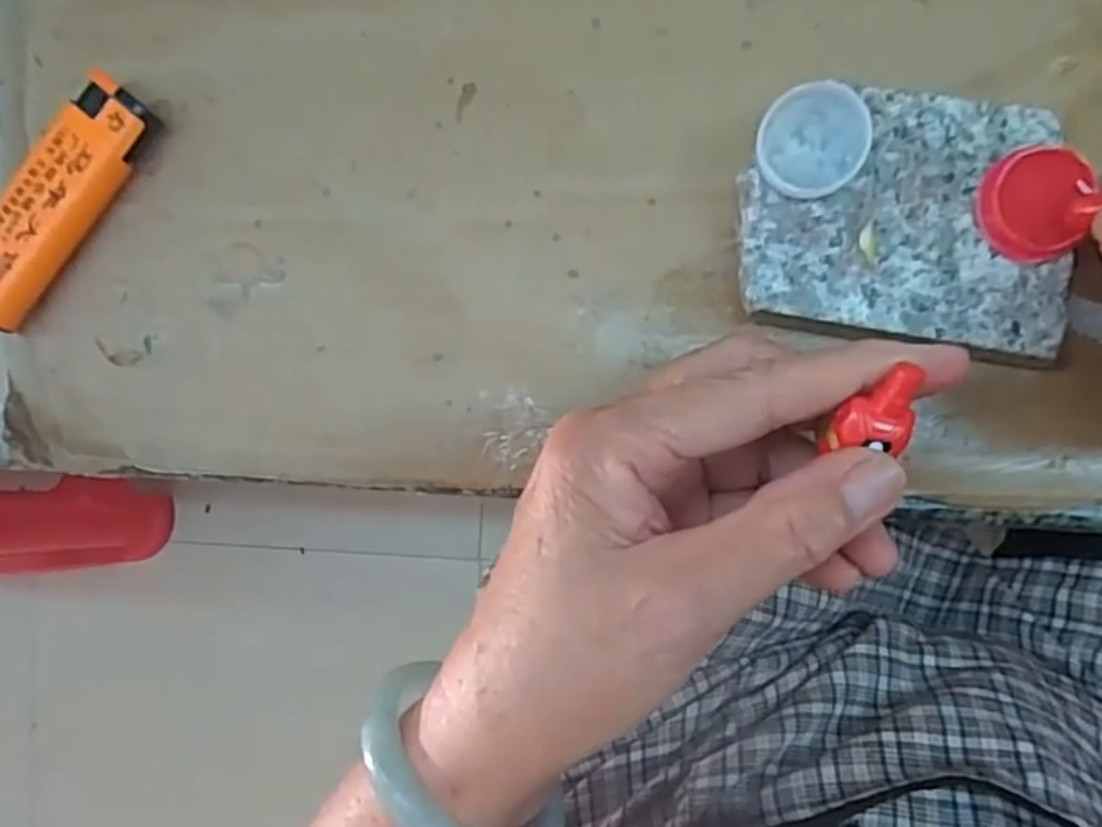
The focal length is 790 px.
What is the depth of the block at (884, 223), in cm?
21.2
